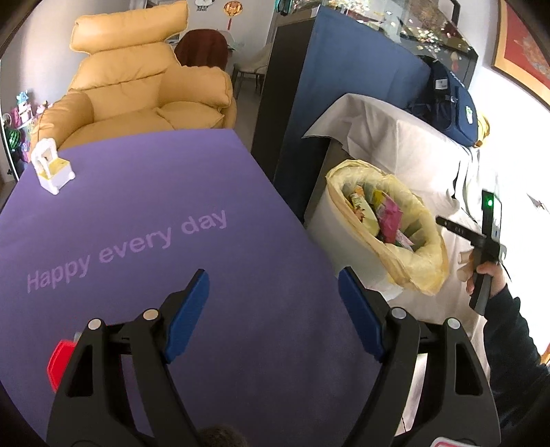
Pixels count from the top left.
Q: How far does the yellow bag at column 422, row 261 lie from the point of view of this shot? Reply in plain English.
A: 24 cm, roughly.
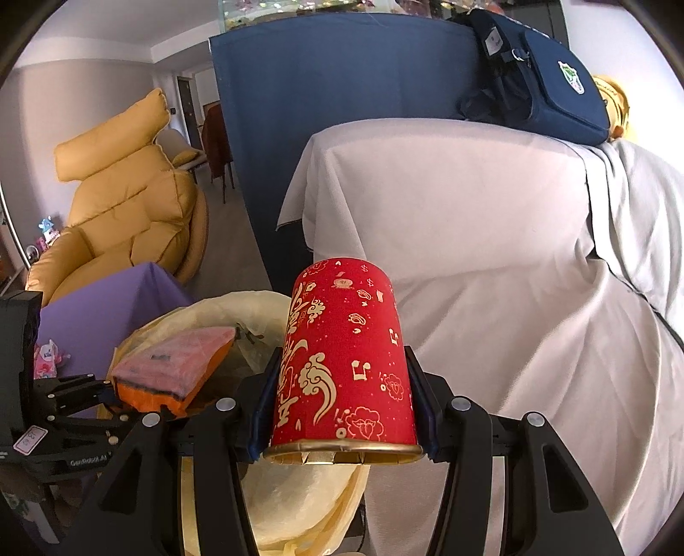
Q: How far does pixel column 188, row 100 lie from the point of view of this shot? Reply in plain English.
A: 338 cm, roughly.
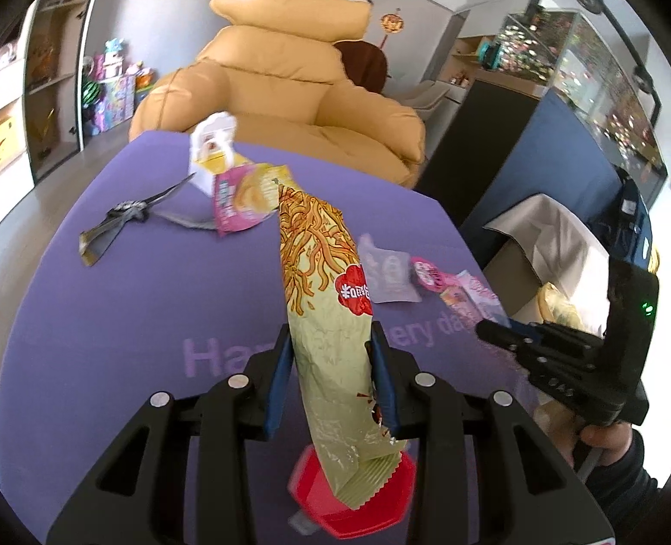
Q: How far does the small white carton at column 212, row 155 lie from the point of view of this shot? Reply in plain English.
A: 24 cm, roughly.
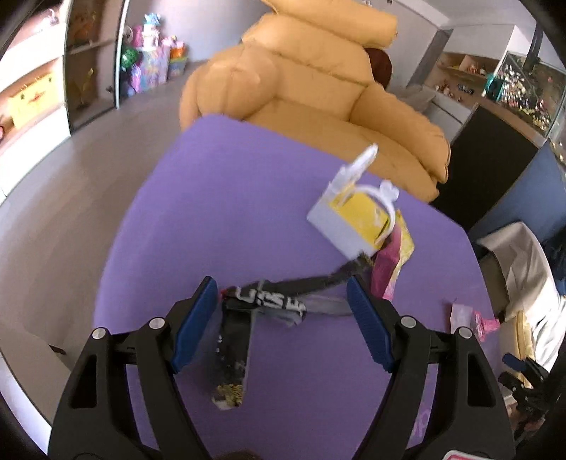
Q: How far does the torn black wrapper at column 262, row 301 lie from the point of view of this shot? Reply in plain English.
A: 11 cm, roughly.
